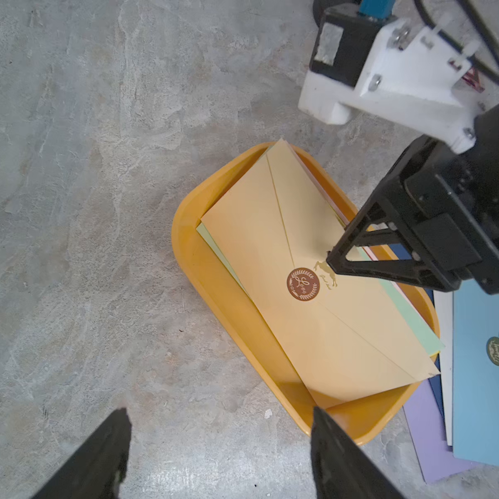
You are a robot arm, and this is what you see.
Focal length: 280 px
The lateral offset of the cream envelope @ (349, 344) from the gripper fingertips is 120 mm right.
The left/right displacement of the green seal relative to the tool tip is 319 mm right.
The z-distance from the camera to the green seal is 323 mm.
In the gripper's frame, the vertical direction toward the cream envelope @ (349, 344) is down.
